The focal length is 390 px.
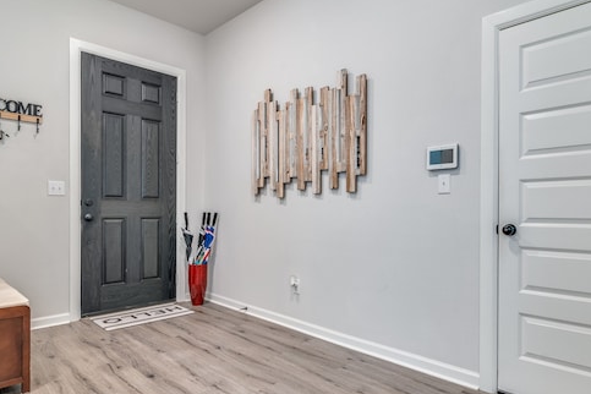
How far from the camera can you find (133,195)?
148 inches

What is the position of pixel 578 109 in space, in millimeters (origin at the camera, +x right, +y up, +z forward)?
(1332, 412, 1745)

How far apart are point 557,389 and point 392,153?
60.7 inches

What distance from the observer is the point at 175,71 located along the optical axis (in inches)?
160

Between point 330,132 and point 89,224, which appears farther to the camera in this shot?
point 89,224

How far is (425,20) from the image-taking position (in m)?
2.31

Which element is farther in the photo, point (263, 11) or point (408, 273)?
point (263, 11)

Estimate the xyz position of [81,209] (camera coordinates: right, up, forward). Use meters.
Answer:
(-1.83, -0.12, 3.47)

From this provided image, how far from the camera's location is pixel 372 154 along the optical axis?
8.40 ft

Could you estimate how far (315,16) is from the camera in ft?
9.97

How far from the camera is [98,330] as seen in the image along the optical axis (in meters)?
3.10

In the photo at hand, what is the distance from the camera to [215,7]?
371 centimetres

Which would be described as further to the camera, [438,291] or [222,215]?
[222,215]

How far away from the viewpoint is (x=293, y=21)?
10.6ft

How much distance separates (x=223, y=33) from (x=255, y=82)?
2.69 feet

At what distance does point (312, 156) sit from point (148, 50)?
2.12 m

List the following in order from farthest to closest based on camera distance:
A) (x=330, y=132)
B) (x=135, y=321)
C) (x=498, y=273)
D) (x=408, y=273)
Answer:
1. (x=135, y=321)
2. (x=330, y=132)
3. (x=408, y=273)
4. (x=498, y=273)

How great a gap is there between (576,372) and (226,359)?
6.41 ft

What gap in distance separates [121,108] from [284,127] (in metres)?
1.59

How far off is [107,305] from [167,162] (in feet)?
4.74

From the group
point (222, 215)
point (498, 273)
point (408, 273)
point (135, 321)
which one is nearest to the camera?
point (498, 273)

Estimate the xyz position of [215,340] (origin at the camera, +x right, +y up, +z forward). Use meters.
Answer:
(-0.58, -1.06, 2.84)

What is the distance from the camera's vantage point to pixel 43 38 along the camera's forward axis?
3342 millimetres
